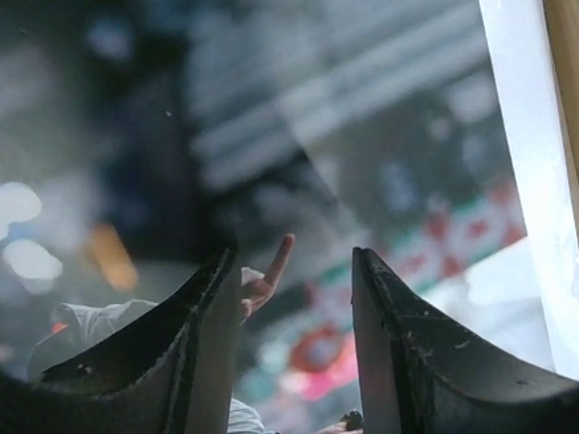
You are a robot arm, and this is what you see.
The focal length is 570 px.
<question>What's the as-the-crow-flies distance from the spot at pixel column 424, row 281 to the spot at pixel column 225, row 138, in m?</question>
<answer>~0.081 m</answer>
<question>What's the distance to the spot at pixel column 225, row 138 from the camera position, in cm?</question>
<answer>~13.6 cm</answer>
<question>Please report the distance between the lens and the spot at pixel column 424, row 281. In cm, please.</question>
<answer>~17.9 cm</answer>
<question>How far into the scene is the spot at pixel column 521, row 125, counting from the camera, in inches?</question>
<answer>~6.3 in</answer>
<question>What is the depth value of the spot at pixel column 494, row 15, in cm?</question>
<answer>~14.1 cm</answer>
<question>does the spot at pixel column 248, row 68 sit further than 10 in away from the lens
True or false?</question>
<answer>false</answer>
